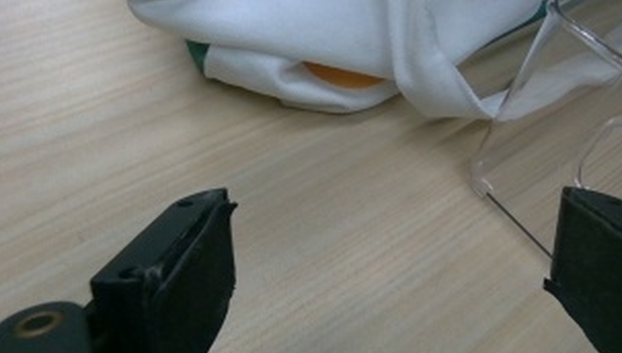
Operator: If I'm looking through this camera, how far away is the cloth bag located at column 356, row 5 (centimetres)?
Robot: 17.3
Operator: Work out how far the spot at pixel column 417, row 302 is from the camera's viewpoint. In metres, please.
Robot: 0.145
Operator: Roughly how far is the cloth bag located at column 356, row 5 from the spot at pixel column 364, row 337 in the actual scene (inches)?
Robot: 4.8
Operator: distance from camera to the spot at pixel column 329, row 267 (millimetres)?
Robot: 152
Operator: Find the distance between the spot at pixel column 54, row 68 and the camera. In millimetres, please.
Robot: 204
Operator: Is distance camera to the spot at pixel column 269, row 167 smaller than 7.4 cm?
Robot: No.
